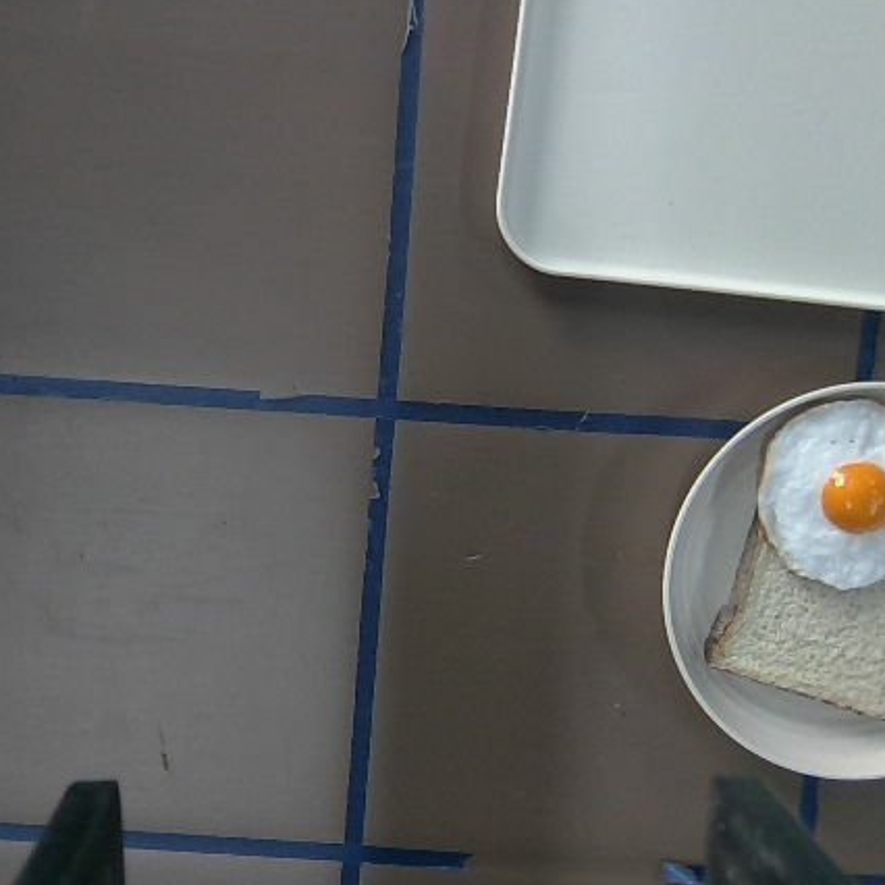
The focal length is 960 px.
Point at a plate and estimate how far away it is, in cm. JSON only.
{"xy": [809, 736], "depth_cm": 48.9}
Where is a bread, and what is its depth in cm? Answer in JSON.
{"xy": [854, 651], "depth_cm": 48.1}
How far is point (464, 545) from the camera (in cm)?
49.6
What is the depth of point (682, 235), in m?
0.48
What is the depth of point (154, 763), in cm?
51.0
